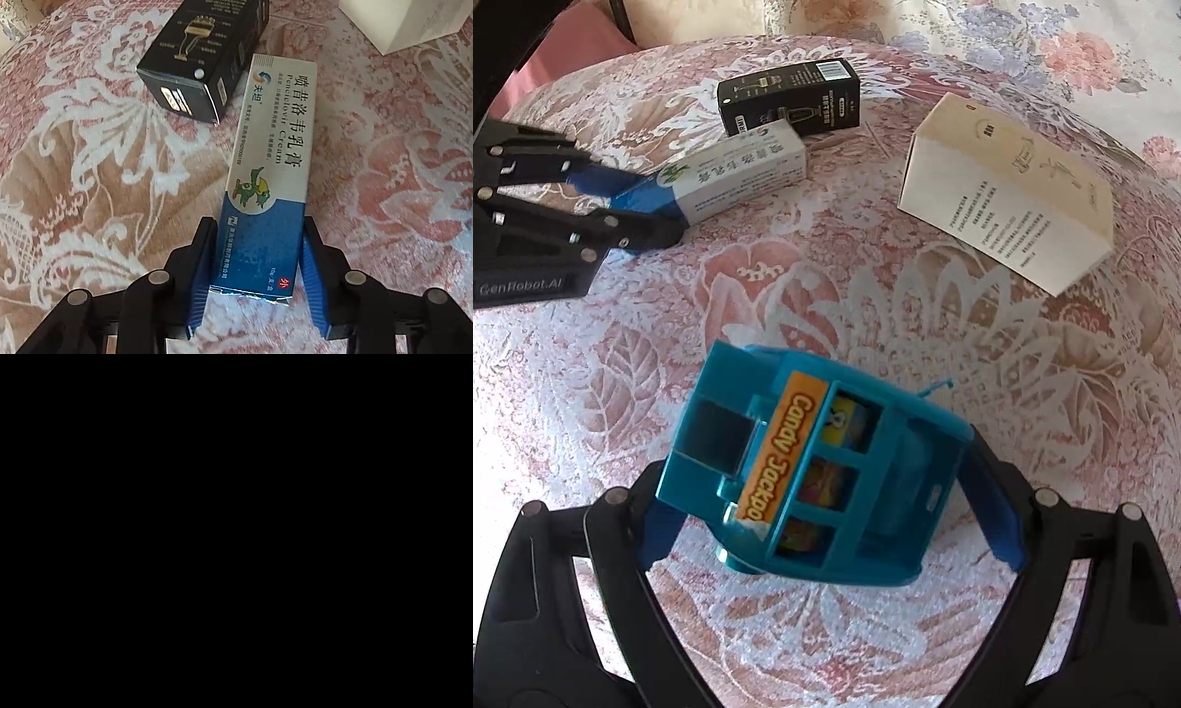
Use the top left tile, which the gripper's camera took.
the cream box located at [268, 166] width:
3.3cm
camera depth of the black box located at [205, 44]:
11.8cm
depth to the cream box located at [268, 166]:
11.6cm
